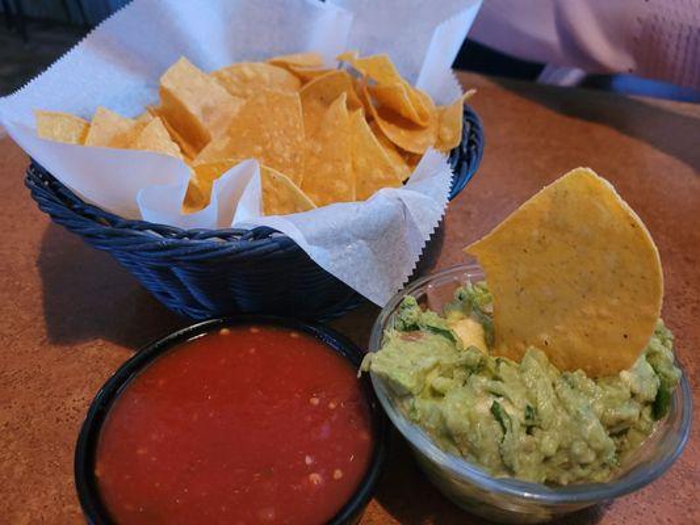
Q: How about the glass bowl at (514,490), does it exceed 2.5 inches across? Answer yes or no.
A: Yes.
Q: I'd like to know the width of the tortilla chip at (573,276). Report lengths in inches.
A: 2.9 inches.
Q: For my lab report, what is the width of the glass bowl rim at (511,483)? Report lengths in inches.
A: 4.4 inches.
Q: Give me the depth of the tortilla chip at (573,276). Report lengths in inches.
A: 14.6 inches.
